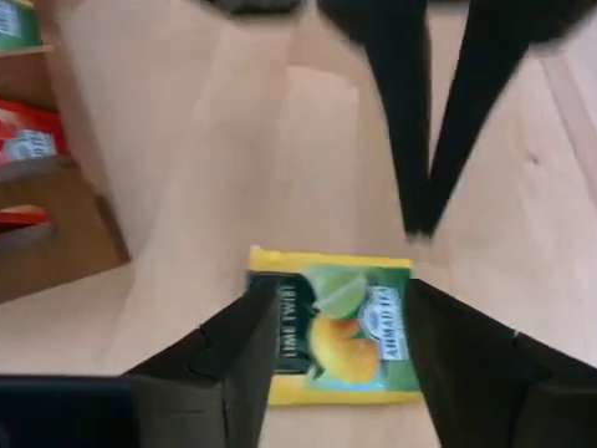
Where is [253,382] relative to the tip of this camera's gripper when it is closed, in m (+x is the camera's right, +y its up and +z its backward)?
(-0.018, -0.012, 0.029)

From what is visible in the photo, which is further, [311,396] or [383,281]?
[383,281]

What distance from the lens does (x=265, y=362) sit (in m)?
0.092

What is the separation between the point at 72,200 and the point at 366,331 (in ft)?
0.386

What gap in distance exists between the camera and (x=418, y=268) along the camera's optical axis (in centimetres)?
19.3

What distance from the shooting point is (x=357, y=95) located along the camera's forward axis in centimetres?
25.6

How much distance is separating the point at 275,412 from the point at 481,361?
10.3cm

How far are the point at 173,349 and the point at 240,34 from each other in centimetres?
25.5

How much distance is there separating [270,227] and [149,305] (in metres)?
0.064

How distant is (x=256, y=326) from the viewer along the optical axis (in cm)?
7.9

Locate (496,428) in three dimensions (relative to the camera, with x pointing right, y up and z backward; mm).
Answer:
(31, -32, -62)

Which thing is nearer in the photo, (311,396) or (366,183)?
(311,396)

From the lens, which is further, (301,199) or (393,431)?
(301,199)

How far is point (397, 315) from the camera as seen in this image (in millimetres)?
169

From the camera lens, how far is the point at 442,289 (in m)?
0.189

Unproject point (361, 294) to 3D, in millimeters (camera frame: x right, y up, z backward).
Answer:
(27, -30, -171)

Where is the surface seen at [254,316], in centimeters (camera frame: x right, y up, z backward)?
(-0.9, -1.9, -8.0)

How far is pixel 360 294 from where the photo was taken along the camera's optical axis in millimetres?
171

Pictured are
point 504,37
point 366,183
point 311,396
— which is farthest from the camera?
point 366,183

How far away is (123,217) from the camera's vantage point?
18.2 centimetres

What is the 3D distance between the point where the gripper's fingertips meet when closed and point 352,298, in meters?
0.063

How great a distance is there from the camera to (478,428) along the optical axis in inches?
2.63

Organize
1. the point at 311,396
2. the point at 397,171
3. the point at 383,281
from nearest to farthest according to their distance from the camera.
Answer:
the point at 397,171, the point at 311,396, the point at 383,281

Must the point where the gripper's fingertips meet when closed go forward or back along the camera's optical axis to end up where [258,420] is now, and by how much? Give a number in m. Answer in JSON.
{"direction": "back", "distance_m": 0.022}

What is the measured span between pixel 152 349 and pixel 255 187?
90mm

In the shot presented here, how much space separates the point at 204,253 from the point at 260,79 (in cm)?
12.6

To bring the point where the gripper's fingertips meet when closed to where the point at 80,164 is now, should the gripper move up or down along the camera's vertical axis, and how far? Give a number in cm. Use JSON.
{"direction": "up", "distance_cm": 3.9}
